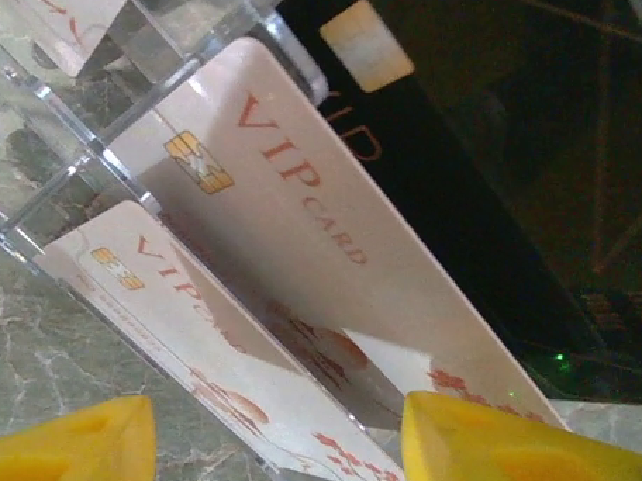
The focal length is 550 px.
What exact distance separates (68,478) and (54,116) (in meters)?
0.084

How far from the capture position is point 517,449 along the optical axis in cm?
7.4

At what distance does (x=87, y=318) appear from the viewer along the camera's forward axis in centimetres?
13.1

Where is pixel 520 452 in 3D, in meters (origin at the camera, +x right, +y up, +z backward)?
(0.025, -0.027, -0.074)

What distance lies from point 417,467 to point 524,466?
0.71 inches

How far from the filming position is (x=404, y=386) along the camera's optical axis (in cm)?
10.4

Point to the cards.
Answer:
[311,231]

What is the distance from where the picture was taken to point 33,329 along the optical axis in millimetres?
127

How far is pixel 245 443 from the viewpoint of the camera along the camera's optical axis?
0.495 ft

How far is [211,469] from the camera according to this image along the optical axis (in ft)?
0.496

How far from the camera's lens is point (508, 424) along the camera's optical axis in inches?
3.16

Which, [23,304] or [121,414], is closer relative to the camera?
[121,414]

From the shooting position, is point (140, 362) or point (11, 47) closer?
point (11, 47)

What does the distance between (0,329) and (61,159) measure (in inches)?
1.69

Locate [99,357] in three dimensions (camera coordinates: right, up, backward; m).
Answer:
(-0.055, -0.029, -0.134)

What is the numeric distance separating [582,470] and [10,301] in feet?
0.388

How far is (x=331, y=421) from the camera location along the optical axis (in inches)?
4.24

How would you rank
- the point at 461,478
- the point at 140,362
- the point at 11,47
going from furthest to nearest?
the point at 140,362
the point at 11,47
the point at 461,478
